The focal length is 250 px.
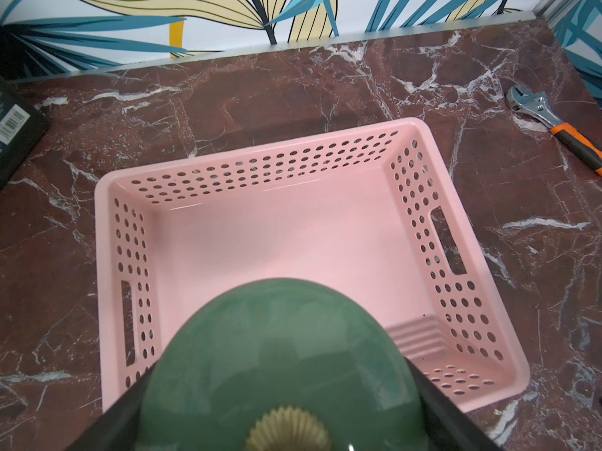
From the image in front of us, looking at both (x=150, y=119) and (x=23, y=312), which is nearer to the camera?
(x=23, y=312)

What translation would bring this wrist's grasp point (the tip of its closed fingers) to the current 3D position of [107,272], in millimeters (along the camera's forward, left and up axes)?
(105, 156, 13)

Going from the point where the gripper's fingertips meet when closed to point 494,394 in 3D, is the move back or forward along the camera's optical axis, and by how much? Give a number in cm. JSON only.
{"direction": "forward", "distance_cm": 12.8}

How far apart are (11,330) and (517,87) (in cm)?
74.0

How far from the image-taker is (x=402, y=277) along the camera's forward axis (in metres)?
0.322

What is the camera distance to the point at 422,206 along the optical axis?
301 millimetres

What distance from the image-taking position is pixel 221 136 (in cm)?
34.0

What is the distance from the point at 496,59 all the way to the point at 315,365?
0.581 meters

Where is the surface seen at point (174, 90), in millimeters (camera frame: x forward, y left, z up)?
(350, 184, 183)

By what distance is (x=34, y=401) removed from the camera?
0.234 meters

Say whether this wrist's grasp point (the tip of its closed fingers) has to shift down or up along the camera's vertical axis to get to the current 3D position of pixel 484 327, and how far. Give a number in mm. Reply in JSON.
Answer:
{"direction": "down", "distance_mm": 41}

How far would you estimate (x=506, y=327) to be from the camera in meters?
0.240

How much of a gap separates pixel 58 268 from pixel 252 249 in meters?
0.224

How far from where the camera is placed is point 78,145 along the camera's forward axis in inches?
12.16

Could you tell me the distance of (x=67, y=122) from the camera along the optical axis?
1.032 feet

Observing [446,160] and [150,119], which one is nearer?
[150,119]

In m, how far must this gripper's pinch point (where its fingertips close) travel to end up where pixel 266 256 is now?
0.212

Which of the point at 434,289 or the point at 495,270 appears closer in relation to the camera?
the point at 434,289

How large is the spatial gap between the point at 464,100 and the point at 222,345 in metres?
0.495

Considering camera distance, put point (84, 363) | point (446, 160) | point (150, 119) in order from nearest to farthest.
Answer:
1. point (84, 363)
2. point (150, 119)
3. point (446, 160)

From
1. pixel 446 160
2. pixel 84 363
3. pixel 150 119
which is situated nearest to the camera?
pixel 84 363

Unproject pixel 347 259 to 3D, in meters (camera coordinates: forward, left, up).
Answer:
(0.318, -0.055, -0.040)

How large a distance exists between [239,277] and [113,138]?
246 mm

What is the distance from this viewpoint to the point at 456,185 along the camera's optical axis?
0.372 m

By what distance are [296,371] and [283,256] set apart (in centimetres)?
24.2

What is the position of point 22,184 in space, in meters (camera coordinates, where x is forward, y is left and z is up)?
(0.286, 0.347, 0.048)

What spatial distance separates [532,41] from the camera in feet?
1.554
